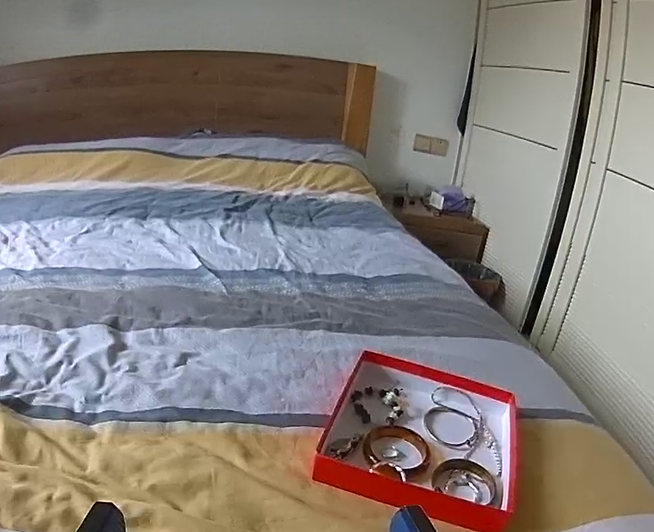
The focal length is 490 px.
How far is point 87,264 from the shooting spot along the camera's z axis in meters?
0.875

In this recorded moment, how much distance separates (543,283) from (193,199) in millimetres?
1252

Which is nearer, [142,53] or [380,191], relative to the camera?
[142,53]

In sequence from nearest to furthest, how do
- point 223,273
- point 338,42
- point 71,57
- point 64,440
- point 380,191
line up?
point 64,440 → point 223,273 → point 71,57 → point 338,42 → point 380,191

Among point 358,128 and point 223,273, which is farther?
point 358,128

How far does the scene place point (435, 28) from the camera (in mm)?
2069

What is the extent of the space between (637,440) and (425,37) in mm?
1844

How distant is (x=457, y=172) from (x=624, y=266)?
1.178m

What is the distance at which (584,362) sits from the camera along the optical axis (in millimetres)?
1397

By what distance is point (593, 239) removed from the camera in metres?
1.418

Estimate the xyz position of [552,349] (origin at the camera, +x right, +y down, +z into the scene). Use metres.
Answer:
(0.803, 0.250, 1.575)

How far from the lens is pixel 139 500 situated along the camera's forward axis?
1.232 feet

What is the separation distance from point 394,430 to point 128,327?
0.400 meters

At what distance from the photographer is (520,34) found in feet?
5.831

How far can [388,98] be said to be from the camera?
7.081 ft

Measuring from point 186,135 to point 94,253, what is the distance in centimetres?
105.3

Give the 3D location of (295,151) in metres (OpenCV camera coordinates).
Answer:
(-0.109, -0.440, 1.825)

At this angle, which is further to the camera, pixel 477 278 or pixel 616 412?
pixel 477 278

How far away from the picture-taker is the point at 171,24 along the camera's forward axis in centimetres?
183.4

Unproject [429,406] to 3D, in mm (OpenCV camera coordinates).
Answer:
(130, 168, 578)

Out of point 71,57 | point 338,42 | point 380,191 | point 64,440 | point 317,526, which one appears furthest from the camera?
point 380,191

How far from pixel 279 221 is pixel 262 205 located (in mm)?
159

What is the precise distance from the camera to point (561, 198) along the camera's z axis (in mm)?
1601
